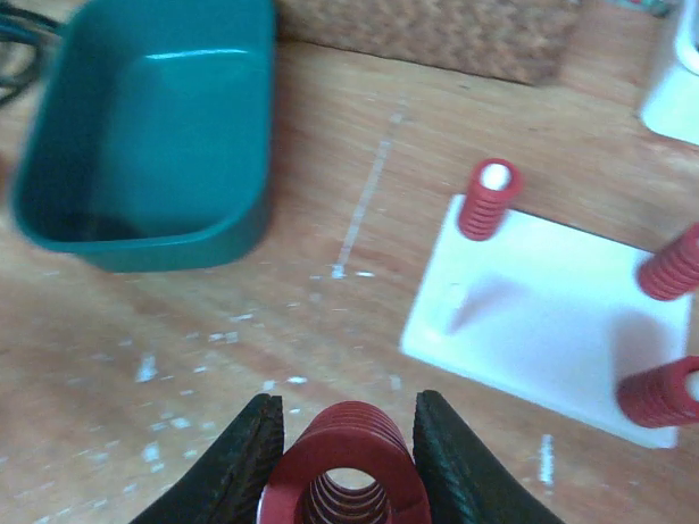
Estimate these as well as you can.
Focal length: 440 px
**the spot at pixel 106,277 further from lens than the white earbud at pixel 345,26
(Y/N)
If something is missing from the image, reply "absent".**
absent

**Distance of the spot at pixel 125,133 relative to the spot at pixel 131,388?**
roughly 21.6 cm

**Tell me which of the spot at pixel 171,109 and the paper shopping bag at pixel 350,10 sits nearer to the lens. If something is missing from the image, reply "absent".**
absent

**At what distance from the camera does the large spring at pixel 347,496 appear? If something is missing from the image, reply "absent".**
roughly 10.6 cm

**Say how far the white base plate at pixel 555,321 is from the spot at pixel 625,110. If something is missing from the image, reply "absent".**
roughly 20.8 cm

